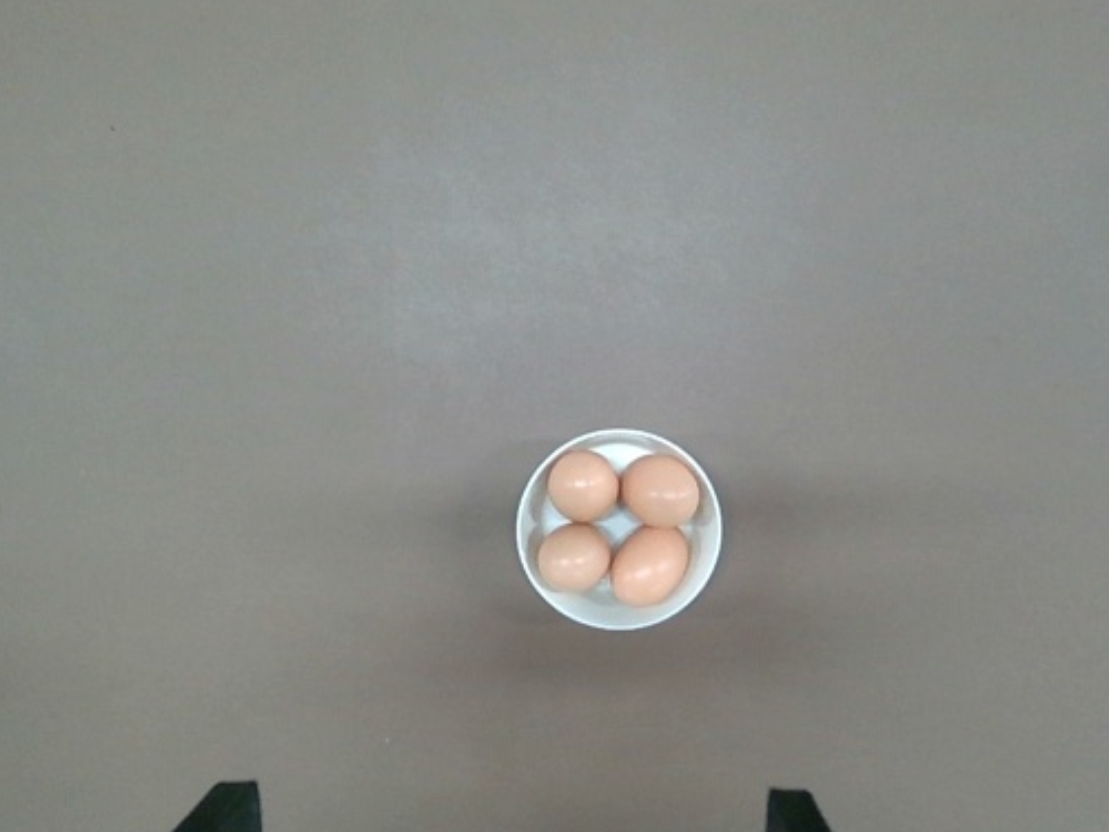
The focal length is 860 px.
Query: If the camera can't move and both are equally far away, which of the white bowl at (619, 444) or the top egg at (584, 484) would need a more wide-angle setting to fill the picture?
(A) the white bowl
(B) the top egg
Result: A
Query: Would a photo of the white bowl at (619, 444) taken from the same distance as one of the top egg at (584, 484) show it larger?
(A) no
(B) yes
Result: B
